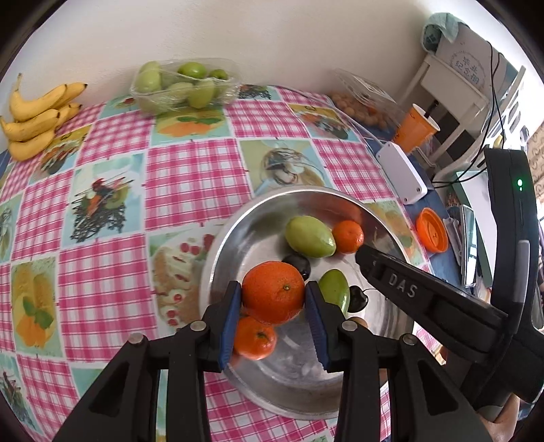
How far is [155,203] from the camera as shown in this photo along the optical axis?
20.4cm

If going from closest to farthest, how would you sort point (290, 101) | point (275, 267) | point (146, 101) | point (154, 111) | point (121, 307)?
point (275, 267) → point (121, 307) → point (146, 101) → point (154, 111) → point (290, 101)

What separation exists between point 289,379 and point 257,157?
26.1 cm

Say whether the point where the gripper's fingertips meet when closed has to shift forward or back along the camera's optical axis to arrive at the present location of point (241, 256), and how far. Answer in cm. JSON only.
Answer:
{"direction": "forward", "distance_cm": 6.6}

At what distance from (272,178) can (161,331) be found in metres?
0.21

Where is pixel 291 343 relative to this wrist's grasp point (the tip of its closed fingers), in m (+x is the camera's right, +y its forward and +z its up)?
(0.019, 0.046, -0.069)

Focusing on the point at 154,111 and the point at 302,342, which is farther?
the point at 154,111

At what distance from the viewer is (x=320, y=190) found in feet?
0.73

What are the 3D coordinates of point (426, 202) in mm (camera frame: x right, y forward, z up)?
(325, 345, 66)

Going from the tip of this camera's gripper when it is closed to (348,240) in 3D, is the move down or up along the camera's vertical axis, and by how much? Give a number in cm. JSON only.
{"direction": "up", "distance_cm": 2.8}

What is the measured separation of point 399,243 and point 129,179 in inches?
13.37

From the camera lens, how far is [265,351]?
0.14 m

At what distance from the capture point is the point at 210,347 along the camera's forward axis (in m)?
0.07

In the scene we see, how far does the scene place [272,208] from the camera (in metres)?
0.21

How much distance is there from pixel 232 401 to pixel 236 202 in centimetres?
20.5

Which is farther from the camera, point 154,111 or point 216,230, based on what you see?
point 154,111

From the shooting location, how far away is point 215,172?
238 mm

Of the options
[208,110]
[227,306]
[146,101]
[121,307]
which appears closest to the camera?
[227,306]

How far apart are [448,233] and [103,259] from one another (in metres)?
0.57

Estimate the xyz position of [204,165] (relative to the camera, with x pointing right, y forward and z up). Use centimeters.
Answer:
(-8.2, 23.9, 8.4)

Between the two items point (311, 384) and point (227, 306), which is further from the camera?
point (311, 384)

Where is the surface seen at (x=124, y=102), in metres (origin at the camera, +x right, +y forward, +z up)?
(-0.281, 0.267, 0.253)

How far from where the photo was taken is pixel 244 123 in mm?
289

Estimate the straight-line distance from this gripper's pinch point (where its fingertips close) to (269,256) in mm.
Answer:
79

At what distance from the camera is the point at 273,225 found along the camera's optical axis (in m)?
0.22

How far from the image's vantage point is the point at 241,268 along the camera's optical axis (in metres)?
0.20

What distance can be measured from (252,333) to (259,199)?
12.0 centimetres
